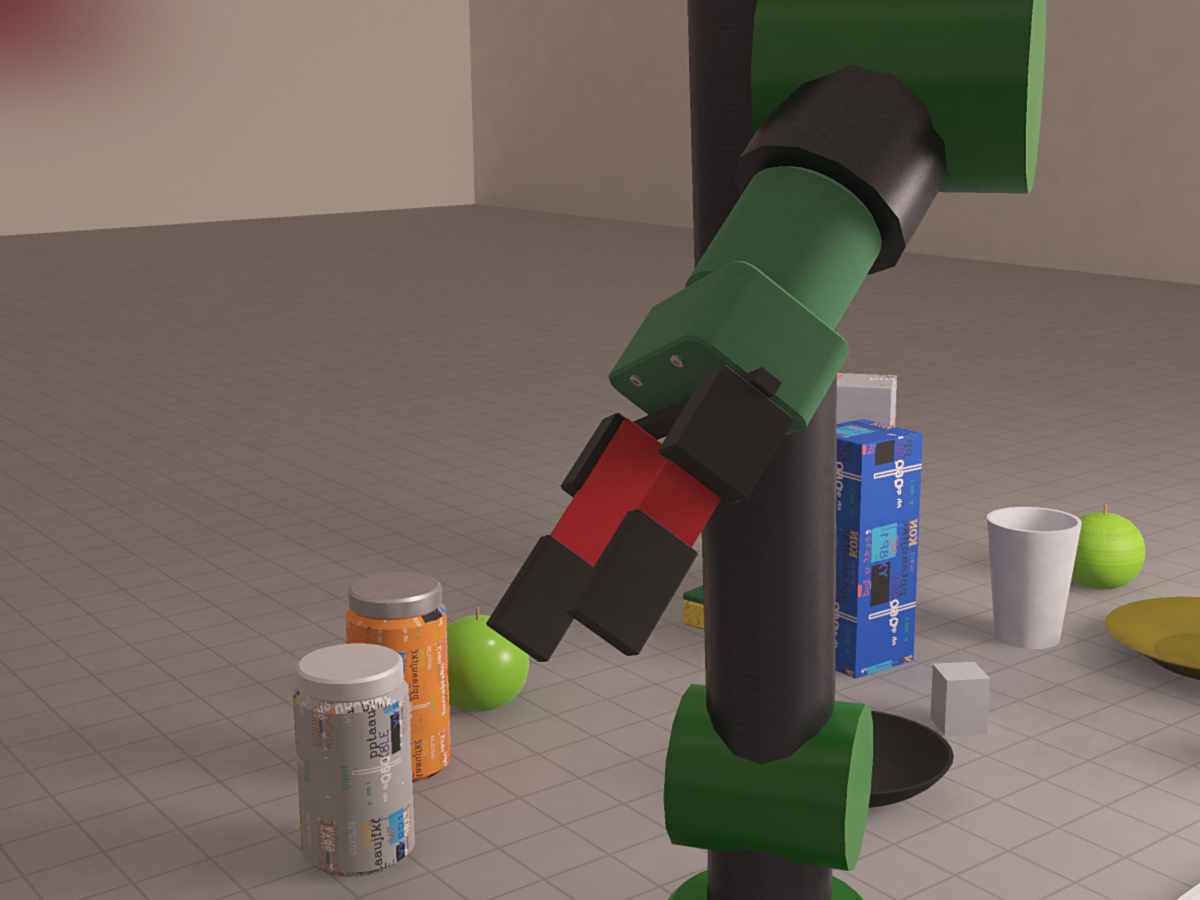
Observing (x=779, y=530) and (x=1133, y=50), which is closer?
(x=779, y=530)

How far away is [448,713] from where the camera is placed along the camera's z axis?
1121 millimetres

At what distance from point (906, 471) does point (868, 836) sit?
35.3 centimetres

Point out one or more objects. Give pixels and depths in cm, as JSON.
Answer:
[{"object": "box", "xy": [876, 545], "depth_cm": 127.2}, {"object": "jar", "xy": [353, 759], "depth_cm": 95.4}]

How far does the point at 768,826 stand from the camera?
811 mm

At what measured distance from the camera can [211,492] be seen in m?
1.883

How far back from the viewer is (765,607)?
779 millimetres

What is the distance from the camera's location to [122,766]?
1.138 metres

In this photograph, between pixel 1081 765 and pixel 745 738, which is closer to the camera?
pixel 745 738

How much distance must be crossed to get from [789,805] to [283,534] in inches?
39.81

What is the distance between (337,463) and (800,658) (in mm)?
1306

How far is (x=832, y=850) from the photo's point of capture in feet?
2.639

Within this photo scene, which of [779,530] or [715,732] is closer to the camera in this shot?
[779,530]

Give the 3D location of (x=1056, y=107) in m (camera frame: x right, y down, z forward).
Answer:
(1.119, -0.840, 3.837)

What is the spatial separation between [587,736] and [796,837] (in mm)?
390

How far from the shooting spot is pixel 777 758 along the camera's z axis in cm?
80.9

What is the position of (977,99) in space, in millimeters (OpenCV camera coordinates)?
(130, -121, 539)

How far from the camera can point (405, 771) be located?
3.219 feet
